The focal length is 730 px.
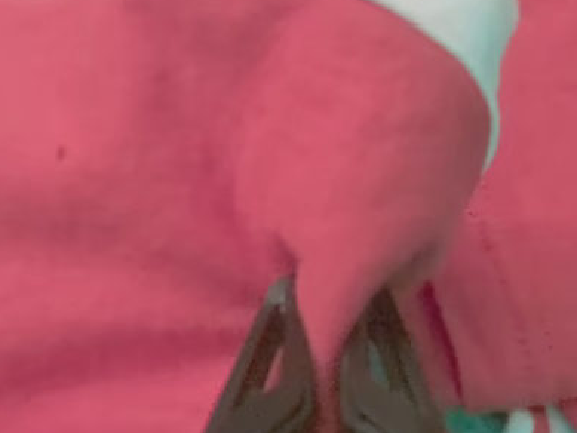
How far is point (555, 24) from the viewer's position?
0.15 metres

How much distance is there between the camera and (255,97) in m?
0.10

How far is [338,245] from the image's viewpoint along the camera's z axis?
8.9 centimetres

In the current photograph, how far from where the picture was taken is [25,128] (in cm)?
11.1

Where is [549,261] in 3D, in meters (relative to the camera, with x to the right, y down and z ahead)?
(0.047, 0.008, 0.130)

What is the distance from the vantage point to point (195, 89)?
0.339ft

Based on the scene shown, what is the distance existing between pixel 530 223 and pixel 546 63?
1.49 inches

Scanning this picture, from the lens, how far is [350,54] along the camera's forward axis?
93 mm

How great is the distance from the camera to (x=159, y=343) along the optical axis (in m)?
0.10

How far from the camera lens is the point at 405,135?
0.09 meters

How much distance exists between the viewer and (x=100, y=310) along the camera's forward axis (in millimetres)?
102

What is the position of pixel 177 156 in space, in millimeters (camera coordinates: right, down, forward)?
(-16, -8, 103)

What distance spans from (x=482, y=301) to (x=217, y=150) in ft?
0.18

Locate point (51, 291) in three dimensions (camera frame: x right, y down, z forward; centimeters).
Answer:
(-3.4, 1.1, 10.5)
